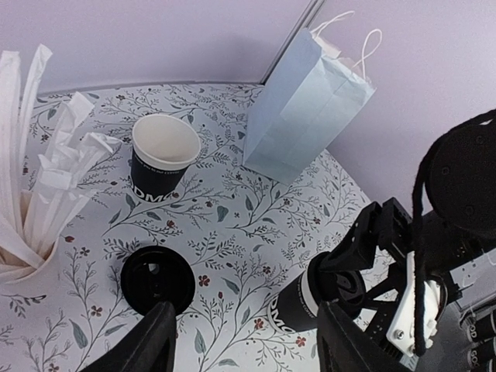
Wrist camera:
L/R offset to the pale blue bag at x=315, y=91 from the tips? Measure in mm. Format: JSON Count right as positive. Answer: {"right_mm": 109}
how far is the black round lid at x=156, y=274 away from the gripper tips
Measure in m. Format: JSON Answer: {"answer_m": 0.240}
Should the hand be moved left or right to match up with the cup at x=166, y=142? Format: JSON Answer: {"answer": "left"}
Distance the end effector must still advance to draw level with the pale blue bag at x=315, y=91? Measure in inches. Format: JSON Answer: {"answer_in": 13.9}
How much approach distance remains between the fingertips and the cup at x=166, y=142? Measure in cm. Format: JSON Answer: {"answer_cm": 27.7}
